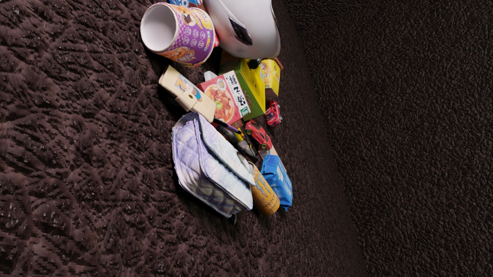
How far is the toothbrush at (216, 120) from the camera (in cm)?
67.9
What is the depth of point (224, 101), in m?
0.737
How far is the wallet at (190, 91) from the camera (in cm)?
63.7
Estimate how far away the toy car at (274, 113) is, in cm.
122.5
